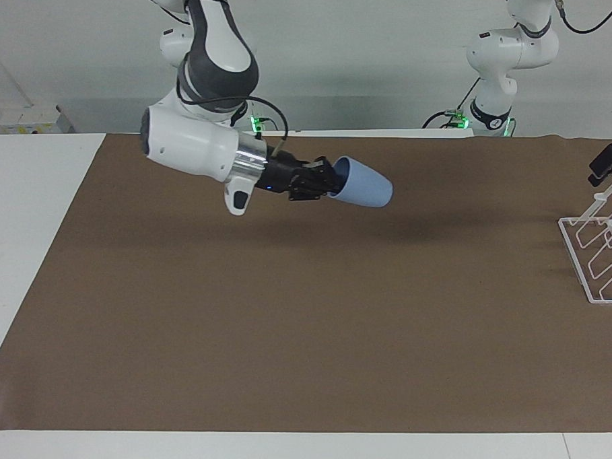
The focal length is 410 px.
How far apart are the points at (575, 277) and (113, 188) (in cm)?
119.7
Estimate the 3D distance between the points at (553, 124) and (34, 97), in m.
2.408
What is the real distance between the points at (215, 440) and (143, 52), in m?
1.521
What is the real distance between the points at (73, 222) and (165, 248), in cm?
25.8
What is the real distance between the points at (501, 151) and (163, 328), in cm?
100.0
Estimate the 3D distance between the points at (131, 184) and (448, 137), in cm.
90.6
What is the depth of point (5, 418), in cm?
77.7
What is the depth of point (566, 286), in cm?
96.4
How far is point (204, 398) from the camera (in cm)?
81.2
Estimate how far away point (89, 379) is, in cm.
82.9
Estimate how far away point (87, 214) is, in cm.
105.7
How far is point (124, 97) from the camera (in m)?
1.844
